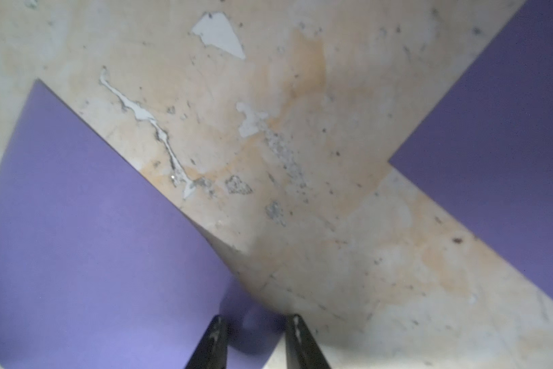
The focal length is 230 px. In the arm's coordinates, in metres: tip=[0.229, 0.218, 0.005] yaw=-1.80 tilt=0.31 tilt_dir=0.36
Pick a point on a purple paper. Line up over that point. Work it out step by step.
Purple paper: pixel (92, 285)
Going straight down, the gripper lands at: (251, 326)
Error right in the image ≈ -0.076 m
Error up in the image ≈ 0.009 m
Image right, in the arm's axes = (cos(yaw), sin(yaw)) = (cos(-1.80), sin(-1.80)) = (-0.227, -0.974)
Image up, in the arm's axes = (-sin(yaw), cos(yaw)) = (0.974, -0.227)
Move = error right * image right + error up * image up = -0.076 * (-0.227, -0.974) + 0.009 * (0.974, -0.227) = (0.026, 0.072) m
Target = tip + move = (0.229, 0.218) + (0.026, 0.072) = (0.255, 0.290) m
Distance to move = sqrt(0.026^2 + 0.072^2) = 0.077 m
Lined up before moving (within 0.02 m)? 0.077 >= 0.02, so no
